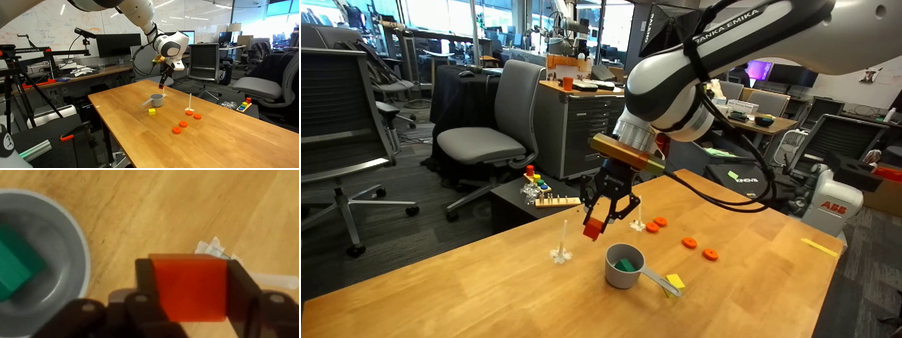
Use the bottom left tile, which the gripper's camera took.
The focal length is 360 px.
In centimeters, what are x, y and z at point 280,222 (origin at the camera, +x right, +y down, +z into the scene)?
(11.0, -2.7, 31.0)

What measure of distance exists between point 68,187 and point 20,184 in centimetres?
3.5

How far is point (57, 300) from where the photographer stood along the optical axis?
247 mm

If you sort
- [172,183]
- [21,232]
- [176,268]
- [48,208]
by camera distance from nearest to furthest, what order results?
[176,268], [48,208], [21,232], [172,183]

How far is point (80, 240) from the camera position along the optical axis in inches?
8.10

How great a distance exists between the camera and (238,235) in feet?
0.982

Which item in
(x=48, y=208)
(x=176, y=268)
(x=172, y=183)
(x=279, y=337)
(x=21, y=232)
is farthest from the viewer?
(x=172, y=183)

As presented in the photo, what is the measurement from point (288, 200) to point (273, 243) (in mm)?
40

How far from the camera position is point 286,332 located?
0.341 ft

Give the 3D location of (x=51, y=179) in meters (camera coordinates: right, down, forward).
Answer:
(-0.073, -0.056, 0.259)

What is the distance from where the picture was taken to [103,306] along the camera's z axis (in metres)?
0.121

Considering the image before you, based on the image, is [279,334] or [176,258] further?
[176,258]

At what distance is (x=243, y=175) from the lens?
30.3 centimetres

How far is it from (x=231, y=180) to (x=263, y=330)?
0.672ft

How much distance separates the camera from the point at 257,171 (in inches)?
12.09

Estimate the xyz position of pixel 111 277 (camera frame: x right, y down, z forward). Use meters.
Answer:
(-0.029, 0.018, 0.268)

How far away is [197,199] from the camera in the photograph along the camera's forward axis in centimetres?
29.1

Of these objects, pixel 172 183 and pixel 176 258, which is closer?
pixel 176 258

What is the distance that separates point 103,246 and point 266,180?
150mm

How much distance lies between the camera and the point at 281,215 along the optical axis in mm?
311

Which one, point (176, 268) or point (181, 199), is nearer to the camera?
point (176, 268)

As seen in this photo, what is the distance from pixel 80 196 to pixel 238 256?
13.6 centimetres

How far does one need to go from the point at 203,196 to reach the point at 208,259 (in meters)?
0.136
